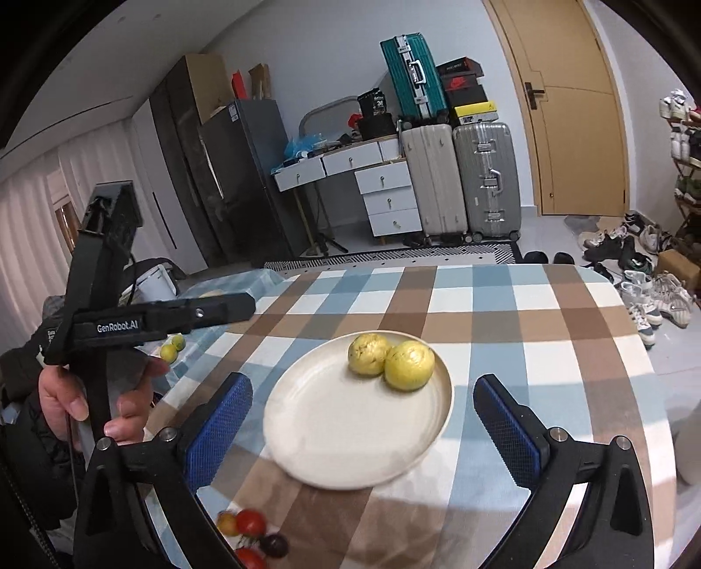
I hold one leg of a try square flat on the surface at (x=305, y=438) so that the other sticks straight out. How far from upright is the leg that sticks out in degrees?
4 degrees

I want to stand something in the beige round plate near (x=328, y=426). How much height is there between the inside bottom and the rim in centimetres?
2.2 cm

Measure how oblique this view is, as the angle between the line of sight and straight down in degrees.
64 degrees

